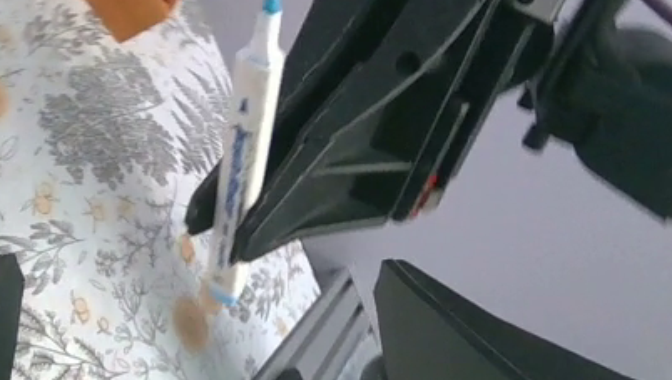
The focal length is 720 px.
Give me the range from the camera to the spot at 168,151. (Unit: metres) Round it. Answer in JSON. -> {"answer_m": 0.53}
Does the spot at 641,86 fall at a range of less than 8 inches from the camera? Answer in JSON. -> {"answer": false}
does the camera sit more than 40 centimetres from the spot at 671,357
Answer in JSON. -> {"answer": true}
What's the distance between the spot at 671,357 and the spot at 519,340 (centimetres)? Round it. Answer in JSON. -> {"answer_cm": 70}
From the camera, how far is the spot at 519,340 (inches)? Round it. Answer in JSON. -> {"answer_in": 4}
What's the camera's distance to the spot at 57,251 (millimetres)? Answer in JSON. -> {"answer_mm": 380}
